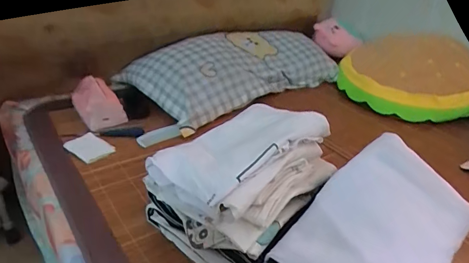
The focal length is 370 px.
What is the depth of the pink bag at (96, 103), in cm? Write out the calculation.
Endpoints: (85, 77), (116, 125)
True size ~ 13.4 cm
Size in pixels = sqrt((116 - 85)**2 + (125 - 77)**2) = 57 px
Depth = focal length * true size / size in pixels = 370 * 13.4 / 57 = 87.0 cm
